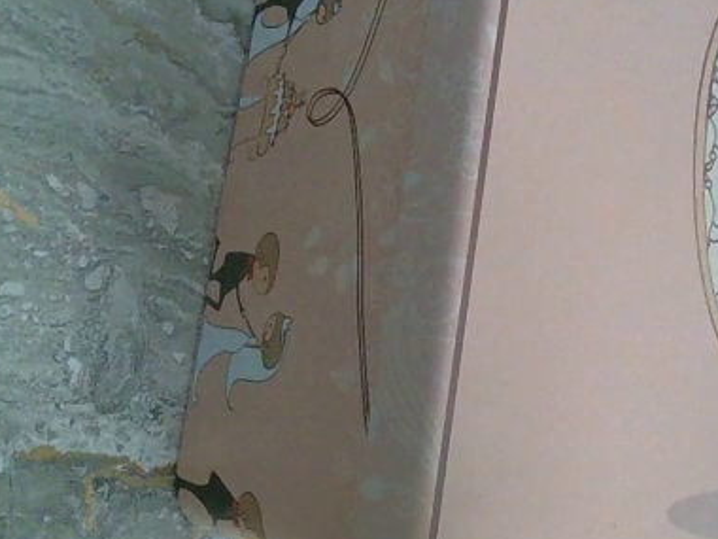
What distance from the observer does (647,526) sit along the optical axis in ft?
0.424

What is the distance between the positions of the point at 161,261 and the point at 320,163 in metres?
0.054

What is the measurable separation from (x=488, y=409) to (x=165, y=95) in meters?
0.108

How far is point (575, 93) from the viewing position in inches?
4.66

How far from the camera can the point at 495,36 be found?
111 mm

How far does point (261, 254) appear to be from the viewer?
0.476 feet

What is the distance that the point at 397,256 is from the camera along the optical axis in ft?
0.358

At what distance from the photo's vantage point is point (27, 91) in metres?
0.156

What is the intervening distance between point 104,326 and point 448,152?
3.50 inches

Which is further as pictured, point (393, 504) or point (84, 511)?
point (84, 511)

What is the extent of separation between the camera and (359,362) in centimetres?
11.0

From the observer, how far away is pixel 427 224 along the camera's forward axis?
4.25 inches

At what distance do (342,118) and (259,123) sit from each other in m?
0.039

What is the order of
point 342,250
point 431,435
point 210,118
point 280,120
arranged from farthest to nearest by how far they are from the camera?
point 210,118 > point 280,120 > point 342,250 > point 431,435

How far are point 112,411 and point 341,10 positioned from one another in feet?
0.305

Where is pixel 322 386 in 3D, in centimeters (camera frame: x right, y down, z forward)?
(-0.6, 1.9, 11.7)

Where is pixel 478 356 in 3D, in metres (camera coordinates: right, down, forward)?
(0.017, 0.013, 0.105)

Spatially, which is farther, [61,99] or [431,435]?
[61,99]

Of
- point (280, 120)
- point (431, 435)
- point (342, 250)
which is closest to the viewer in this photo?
point (431, 435)

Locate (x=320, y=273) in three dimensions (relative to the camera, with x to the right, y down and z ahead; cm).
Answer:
(-0.6, 0.1, 12.5)

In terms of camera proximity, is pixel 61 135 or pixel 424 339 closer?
pixel 424 339

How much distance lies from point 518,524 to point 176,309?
3.72 inches

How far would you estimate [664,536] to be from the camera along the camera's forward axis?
5.24 inches
